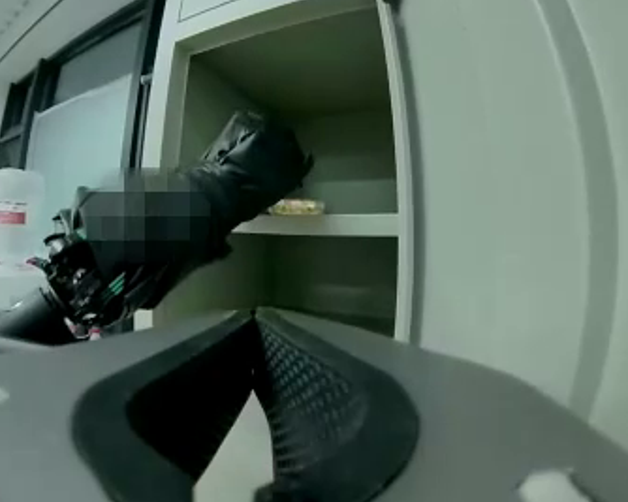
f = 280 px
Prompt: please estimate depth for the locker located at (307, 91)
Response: It's 43.0 cm away.

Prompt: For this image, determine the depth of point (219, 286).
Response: The depth is 43.1 cm.

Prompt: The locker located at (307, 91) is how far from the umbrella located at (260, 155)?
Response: Straight line: 30.2 cm.

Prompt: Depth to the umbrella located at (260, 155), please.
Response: That's 20.2 cm.

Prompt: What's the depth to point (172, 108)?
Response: Around 26.2 cm.

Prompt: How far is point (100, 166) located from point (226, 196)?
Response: About 168.7 cm, straight-line.

